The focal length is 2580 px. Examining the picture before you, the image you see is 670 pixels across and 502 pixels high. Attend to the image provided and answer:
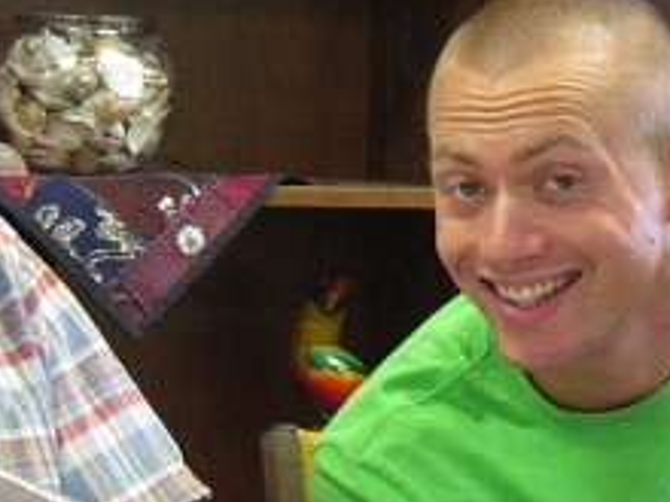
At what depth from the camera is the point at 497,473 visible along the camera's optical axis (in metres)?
1.87

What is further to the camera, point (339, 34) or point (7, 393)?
point (339, 34)

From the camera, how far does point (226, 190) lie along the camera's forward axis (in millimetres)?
3170

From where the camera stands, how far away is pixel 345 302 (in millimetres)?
3451

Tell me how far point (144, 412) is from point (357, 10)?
168cm

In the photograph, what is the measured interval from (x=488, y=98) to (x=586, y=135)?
8 cm

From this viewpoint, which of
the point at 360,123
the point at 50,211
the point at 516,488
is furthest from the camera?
the point at 360,123

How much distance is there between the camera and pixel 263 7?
11.6 feet

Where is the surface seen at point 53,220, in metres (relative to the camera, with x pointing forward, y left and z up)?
(3.05, 0.33, 0.04)

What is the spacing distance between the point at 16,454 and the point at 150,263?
122cm

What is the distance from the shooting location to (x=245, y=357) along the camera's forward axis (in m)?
3.57

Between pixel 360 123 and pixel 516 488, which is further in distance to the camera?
pixel 360 123

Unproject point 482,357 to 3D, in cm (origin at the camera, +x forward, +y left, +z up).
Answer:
(195, -11, -8)

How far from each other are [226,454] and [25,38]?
2.32 ft

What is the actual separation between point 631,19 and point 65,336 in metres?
0.51

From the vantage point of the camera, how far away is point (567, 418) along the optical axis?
1900mm

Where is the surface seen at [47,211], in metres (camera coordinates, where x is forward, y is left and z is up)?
(3.05, 0.34, 0.05)

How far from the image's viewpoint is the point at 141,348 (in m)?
3.52

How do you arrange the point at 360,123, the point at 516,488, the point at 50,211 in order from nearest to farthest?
1. the point at 516,488
2. the point at 50,211
3. the point at 360,123

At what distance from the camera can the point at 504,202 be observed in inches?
76.1

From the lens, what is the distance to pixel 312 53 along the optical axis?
3.57 m

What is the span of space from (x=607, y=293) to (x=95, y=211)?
1270 mm
